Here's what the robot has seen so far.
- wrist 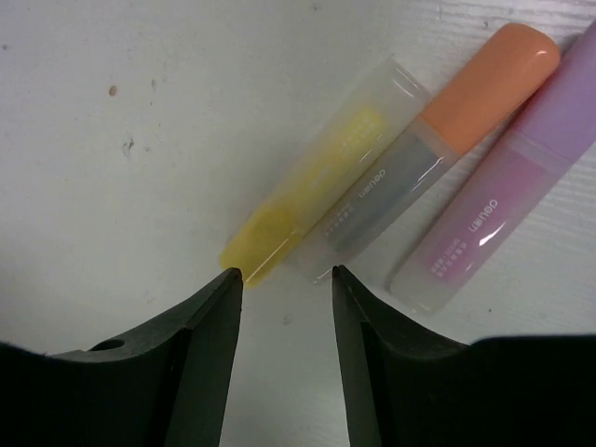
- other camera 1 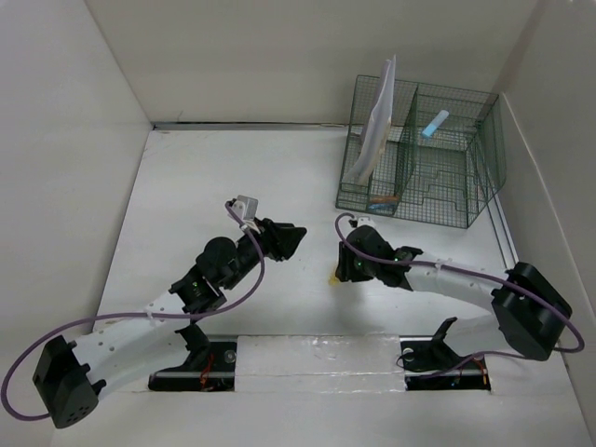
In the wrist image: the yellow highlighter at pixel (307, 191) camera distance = 0.154m.
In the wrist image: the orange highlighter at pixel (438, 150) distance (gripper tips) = 0.074m.
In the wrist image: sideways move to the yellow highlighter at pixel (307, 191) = Right 0.009m.
